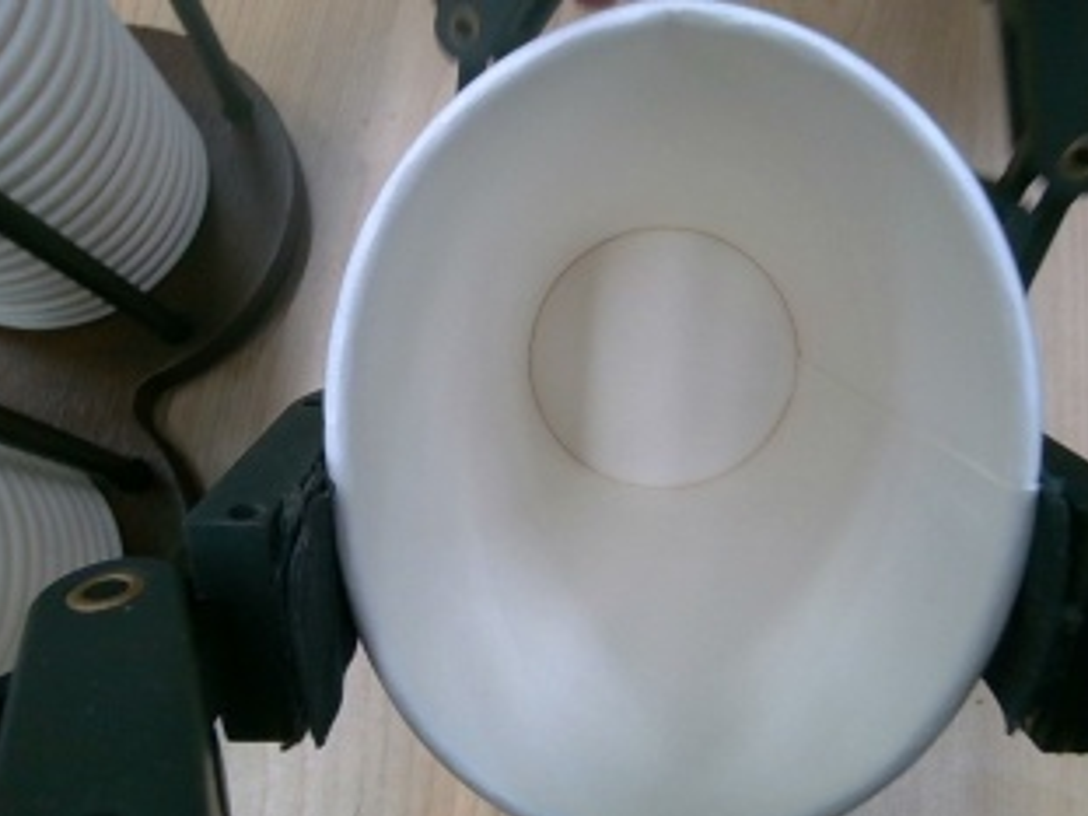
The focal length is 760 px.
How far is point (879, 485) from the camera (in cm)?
8.6
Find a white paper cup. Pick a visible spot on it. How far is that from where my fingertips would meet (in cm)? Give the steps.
Where the fingertips would meet: pixel (628, 463), depth ≈ 11.2 cm
White paper cup: pixel (676, 422), depth ≈ 11.4 cm
Ahead = object depth - fingertip depth = 11.4 - 11.2 = 0.2 cm
Right of the fingertips ≈ 0.7 cm
Down from the fingertips ≈ -0.6 cm
Straight-line distance = sqrt(ahead^2 + right^2 + down^2) = sqrt(0.2^2 + 0.7^2 + (-0.6)^2) = 0.9 cm
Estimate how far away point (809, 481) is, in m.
0.098
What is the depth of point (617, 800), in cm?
7.6
